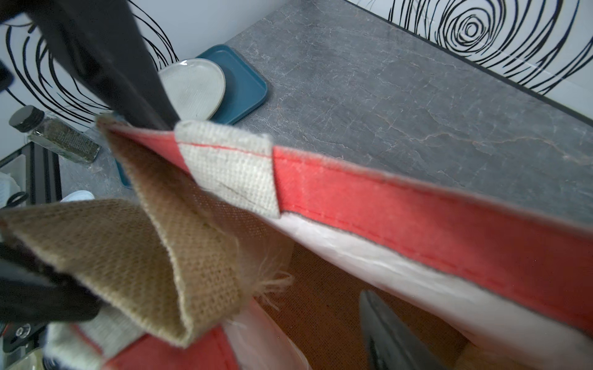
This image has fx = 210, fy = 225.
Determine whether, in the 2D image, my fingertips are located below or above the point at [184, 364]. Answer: above
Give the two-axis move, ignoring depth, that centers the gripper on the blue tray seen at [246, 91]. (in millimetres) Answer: 92 millimeters left, 58 millimeters up
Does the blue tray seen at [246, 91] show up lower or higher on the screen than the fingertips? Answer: higher
